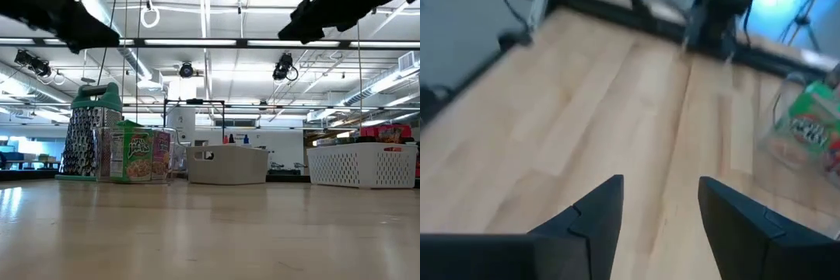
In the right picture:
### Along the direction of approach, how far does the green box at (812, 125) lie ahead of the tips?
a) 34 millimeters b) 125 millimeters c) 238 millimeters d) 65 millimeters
c

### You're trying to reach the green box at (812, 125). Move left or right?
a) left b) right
b

